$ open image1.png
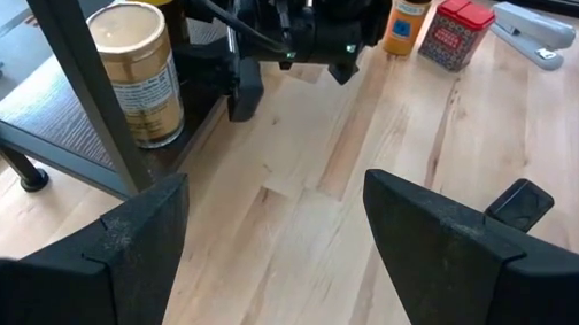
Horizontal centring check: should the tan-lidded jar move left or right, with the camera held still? right
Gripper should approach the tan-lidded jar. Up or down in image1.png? up
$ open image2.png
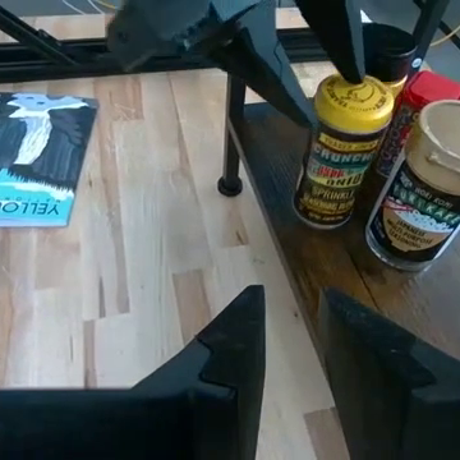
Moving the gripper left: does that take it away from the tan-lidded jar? Yep
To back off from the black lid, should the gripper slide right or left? left
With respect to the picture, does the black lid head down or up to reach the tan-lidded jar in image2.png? down
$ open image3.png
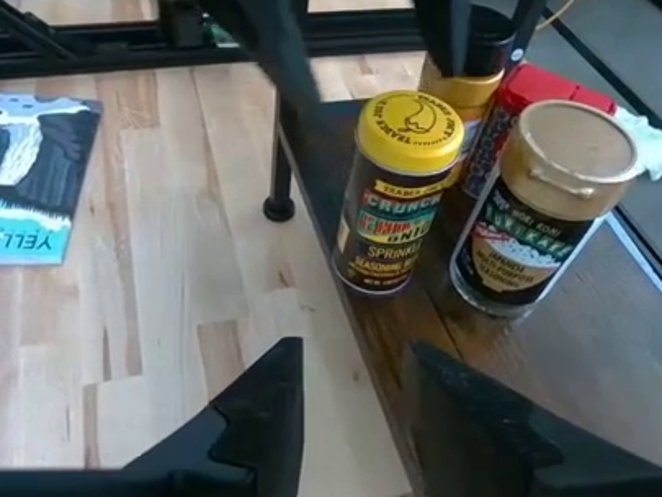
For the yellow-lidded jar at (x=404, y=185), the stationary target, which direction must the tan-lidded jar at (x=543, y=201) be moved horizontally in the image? left
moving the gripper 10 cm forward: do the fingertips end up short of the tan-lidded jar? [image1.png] Yep
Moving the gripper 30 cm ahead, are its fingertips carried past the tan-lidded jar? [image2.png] Yep
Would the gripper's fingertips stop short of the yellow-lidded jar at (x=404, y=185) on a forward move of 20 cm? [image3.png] Nope
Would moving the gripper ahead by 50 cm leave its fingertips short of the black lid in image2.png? Nope
